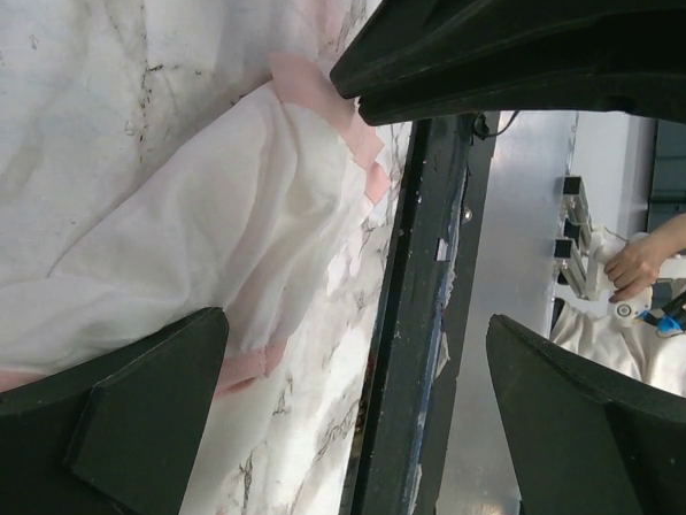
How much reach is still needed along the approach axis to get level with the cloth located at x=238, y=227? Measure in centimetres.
1.9 cm
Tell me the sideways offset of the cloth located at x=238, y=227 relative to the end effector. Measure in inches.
Left by 1.4 in
